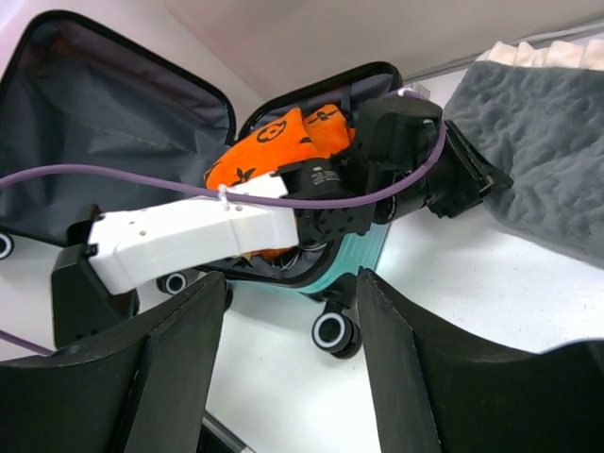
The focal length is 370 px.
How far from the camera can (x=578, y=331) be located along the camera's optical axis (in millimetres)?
355

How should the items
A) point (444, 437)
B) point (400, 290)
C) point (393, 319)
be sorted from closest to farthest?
point (444, 437) → point (393, 319) → point (400, 290)

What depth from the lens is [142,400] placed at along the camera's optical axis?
0.242 feet

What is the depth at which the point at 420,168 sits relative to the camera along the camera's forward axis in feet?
1.10

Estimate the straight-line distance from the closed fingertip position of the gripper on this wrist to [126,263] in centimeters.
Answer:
21.3

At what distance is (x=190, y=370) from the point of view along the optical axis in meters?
0.10

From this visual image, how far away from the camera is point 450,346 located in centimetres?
7.3

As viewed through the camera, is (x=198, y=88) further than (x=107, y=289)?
Yes

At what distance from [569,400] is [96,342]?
0.276 feet

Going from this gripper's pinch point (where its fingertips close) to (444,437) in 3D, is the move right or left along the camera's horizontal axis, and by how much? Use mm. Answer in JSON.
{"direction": "right", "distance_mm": 30}

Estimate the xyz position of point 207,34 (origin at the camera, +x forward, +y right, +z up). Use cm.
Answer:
(88.1, -23.1, 46.4)

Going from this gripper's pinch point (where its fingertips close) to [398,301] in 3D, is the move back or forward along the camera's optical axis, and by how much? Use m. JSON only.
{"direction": "back", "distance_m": 0.043}

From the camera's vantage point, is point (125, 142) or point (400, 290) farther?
point (125, 142)

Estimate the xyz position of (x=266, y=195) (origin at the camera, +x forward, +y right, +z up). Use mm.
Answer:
(337, -34, 30)

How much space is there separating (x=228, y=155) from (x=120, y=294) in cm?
40.4

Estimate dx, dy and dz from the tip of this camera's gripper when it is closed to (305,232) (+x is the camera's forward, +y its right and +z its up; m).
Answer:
(0.197, 0.006, 0.016)

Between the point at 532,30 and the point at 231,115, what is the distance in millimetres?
597

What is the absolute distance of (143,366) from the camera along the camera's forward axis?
2.93 inches

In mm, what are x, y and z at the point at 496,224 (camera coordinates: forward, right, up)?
(463, 241, 6)

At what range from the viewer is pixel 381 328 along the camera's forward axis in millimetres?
103

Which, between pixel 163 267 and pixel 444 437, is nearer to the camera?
pixel 444 437

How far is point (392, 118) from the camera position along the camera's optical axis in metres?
0.32

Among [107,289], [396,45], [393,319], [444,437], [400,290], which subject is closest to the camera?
[444,437]

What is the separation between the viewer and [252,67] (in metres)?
0.93

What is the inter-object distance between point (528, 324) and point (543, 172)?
177mm

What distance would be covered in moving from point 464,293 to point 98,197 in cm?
68.5

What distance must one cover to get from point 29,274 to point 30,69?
1.237ft
